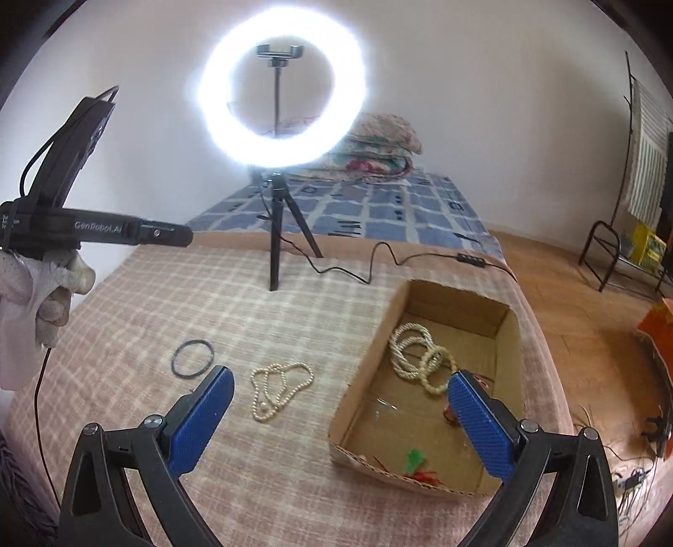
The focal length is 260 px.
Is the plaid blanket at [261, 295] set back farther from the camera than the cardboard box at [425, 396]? yep
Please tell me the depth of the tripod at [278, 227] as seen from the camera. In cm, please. 43.2
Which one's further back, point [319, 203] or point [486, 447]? point [319, 203]
